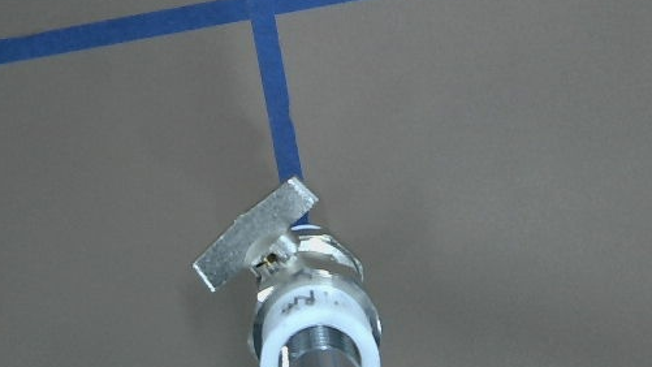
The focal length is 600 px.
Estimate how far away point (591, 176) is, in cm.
24.9
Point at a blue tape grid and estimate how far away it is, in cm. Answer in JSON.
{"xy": [262, 0], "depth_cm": 24.0}
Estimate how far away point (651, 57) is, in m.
0.242
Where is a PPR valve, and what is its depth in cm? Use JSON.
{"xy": [314, 305], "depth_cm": 18.6}
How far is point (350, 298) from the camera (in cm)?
19.3
